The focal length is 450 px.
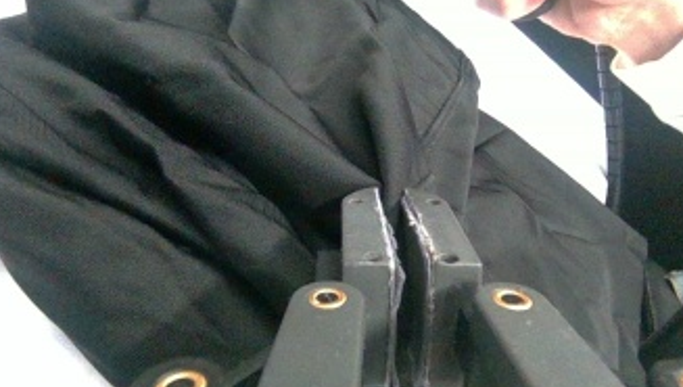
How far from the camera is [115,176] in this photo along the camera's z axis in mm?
95

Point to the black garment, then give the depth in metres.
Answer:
(168,157), 0.104 metres

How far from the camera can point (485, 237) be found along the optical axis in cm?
18.5

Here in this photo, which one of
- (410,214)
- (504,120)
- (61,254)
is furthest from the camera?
(504,120)

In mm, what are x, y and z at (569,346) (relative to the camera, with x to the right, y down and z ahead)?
(31, 21, 60)

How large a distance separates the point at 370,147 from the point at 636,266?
173 millimetres

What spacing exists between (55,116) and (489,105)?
23.2 cm

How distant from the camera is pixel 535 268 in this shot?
189mm

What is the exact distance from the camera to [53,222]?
82mm

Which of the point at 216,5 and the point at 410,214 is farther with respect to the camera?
the point at 216,5

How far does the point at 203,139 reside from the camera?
11.5 cm

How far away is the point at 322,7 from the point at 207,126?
0.09 meters

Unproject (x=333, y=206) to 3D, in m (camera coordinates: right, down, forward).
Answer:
(-0.002, 0.003, 0.118)

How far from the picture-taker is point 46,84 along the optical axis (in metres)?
0.10

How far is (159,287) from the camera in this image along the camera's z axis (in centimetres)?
8.7

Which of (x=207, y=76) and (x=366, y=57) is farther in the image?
(x=366, y=57)

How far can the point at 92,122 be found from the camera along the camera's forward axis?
99mm

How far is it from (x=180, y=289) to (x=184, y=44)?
0.07 m
